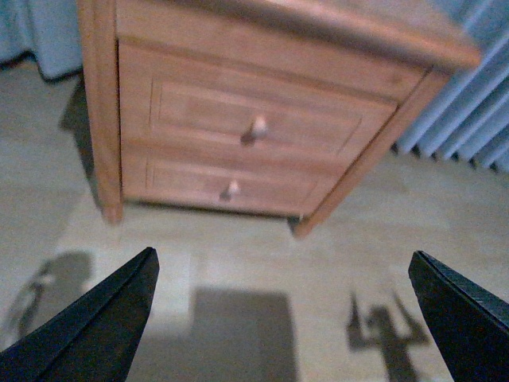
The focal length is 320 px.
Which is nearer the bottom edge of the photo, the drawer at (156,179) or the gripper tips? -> the gripper tips
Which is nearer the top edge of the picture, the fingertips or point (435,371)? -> the fingertips
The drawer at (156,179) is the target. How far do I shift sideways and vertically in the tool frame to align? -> left 16.5 cm / down 16.3 cm
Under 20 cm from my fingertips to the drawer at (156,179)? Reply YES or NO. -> NO
